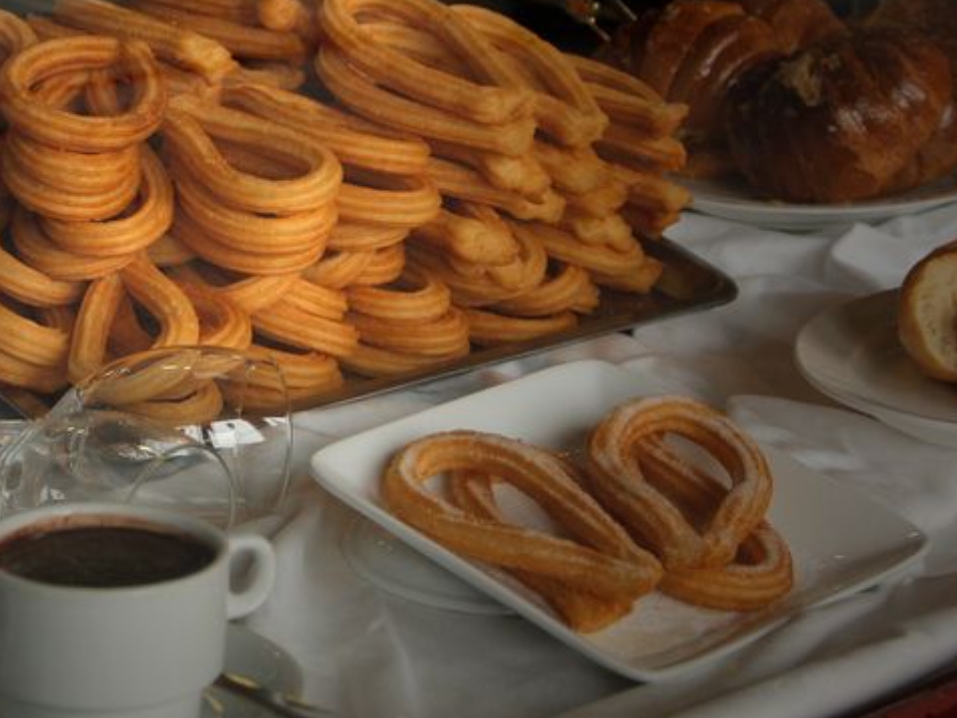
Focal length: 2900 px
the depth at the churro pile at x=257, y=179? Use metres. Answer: 1.288 metres.
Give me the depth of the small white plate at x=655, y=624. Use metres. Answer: 1.114 metres.
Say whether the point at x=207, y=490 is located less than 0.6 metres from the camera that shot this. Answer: No.
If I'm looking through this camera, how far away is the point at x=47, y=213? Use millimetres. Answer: 1274 millimetres.
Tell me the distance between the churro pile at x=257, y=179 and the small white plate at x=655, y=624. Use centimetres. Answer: 28.7 centimetres.
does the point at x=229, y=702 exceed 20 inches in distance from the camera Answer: Yes.
